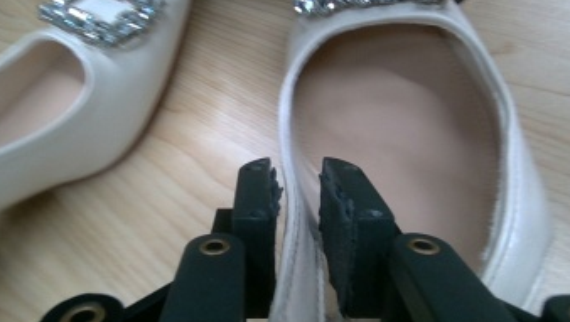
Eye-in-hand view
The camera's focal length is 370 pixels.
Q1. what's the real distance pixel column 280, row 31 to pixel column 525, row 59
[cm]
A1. Around 10.9 centimetres, point to point.

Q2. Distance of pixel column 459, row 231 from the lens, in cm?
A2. The camera is 12.2 centimetres from pixel column 459, row 231.

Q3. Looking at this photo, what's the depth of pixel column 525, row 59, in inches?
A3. Somewhere near 6.1 inches.

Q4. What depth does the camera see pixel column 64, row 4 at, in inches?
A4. The camera is 6.5 inches from pixel column 64, row 4.

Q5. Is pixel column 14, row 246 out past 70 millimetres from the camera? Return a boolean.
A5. true

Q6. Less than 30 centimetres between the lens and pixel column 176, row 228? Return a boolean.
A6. true

